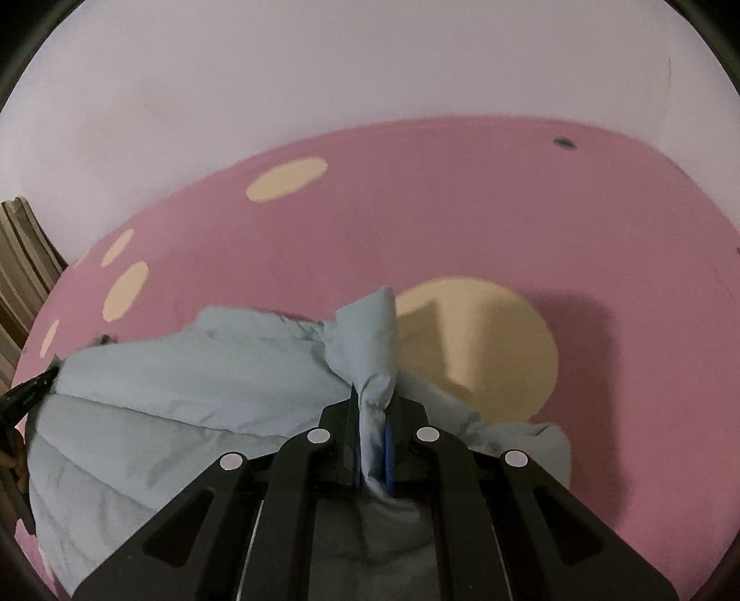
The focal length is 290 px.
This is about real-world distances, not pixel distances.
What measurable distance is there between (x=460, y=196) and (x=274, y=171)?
25.4 cm

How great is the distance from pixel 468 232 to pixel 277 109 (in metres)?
0.401

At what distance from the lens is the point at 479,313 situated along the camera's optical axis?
153 mm

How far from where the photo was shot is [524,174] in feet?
0.772

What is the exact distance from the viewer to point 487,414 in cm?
11.9

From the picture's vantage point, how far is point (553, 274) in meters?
0.159

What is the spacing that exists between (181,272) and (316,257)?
0.158m

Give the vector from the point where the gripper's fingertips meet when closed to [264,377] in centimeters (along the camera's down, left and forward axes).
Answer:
(-0.2, 5.8, 0.9)

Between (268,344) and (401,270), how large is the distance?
0.096m

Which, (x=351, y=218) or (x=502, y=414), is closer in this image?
(x=502, y=414)

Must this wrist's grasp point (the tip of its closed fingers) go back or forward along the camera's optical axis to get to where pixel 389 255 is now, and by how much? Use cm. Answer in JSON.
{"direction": "forward", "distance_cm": 6.5}

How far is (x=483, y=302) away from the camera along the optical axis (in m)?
0.157

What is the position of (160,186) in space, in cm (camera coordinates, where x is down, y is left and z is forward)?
(-26.9, 46.1, 44.4)

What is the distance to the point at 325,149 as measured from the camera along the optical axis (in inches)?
13.68

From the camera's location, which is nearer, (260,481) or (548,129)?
(260,481)

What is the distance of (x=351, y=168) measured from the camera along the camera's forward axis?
29.1 cm

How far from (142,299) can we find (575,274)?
39.8 cm

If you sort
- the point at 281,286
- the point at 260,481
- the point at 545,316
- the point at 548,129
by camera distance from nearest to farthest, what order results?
the point at 260,481
the point at 545,316
the point at 281,286
the point at 548,129

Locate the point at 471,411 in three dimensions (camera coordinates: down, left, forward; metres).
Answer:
(0.043, -0.043, 0.111)

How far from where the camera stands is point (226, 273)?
0.725 ft

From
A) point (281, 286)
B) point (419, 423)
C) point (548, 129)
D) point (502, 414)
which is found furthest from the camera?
point (548, 129)

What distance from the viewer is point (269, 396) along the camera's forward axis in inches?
5.23

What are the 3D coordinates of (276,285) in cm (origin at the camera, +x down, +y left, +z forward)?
(-1.9, 7.0, 19.9)

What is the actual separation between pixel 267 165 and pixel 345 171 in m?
0.159

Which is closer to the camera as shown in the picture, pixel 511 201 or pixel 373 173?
pixel 511 201

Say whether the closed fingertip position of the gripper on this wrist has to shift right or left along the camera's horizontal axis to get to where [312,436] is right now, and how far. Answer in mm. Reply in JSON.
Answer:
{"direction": "left", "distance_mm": 18}

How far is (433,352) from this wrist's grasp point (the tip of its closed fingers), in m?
0.037
